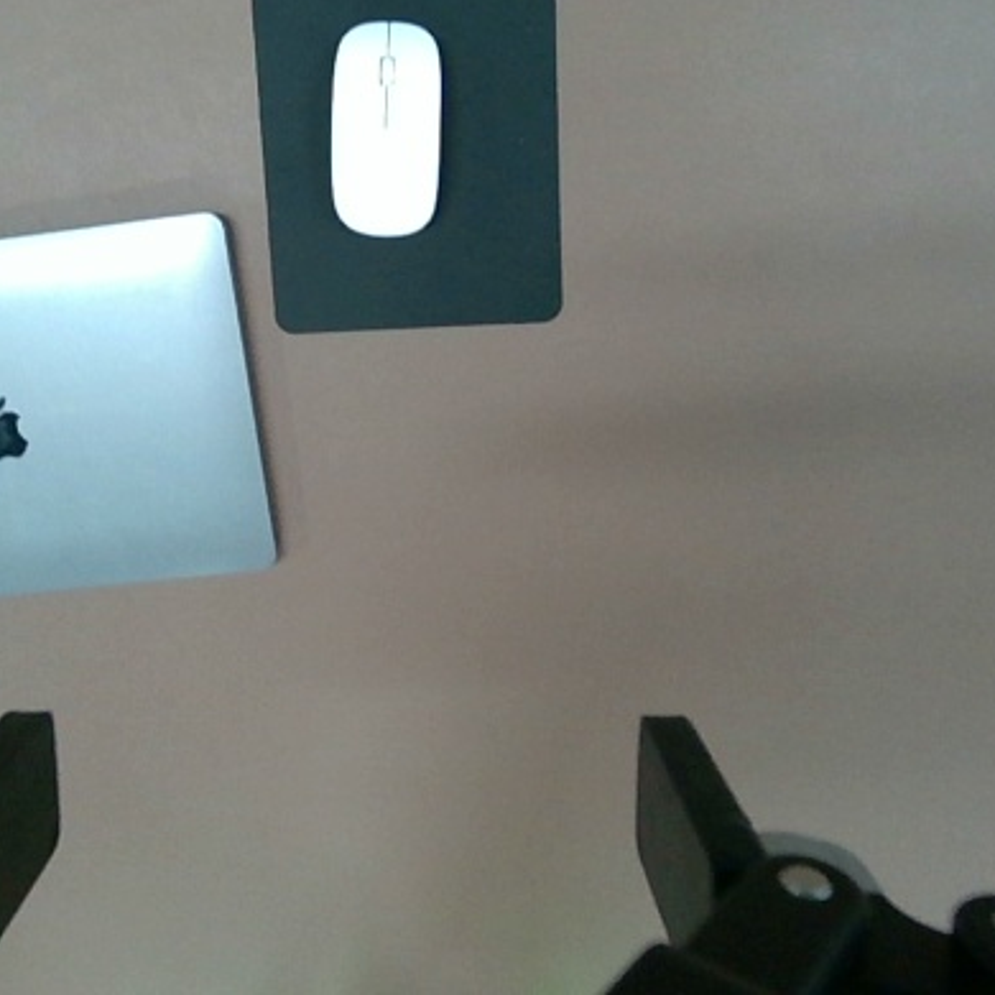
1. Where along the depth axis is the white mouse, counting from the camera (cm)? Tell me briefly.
Seen from the camera, the white mouse lies at a depth of 51.8 centimeters.
